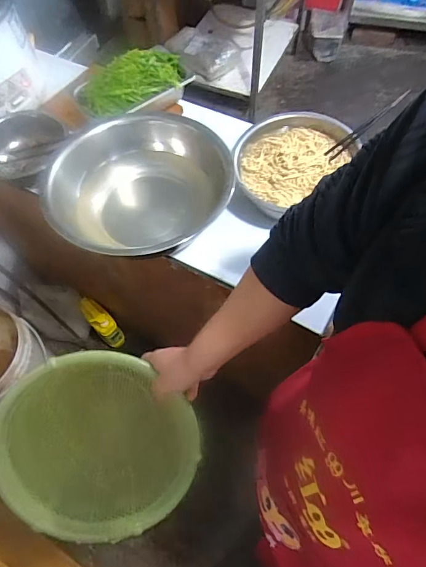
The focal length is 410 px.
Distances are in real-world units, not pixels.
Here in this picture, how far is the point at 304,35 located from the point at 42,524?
273.0 cm

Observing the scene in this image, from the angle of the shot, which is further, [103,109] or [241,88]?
[241,88]

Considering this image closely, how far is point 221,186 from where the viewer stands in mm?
786

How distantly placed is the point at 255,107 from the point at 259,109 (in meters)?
0.030

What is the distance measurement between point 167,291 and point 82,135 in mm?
433

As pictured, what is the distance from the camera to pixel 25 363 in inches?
47.71

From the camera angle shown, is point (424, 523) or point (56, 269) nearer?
point (424, 523)

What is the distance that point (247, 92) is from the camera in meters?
2.132

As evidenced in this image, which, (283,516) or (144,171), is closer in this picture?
(283,516)

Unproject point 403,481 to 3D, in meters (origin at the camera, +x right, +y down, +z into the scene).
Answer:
(0.148, 0.154, 0.318)

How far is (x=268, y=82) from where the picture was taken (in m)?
2.257

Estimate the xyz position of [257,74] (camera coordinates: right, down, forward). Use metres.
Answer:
(0.237, -1.114, 2.178)

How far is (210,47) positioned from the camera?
2.043m

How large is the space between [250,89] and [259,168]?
156.2 cm

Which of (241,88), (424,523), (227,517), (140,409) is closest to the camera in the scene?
(424,523)

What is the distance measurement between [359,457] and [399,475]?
0.043 meters

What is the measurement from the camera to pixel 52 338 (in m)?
1.551

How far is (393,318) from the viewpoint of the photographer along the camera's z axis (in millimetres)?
296

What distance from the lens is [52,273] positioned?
1.387m

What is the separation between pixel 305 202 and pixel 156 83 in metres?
0.628

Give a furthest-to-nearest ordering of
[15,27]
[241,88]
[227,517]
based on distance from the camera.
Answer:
1. [241,88]
2. [227,517]
3. [15,27]

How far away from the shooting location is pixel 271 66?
235.4cm

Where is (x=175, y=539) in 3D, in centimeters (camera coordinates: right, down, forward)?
(-11.4, 78.4, 125.7)
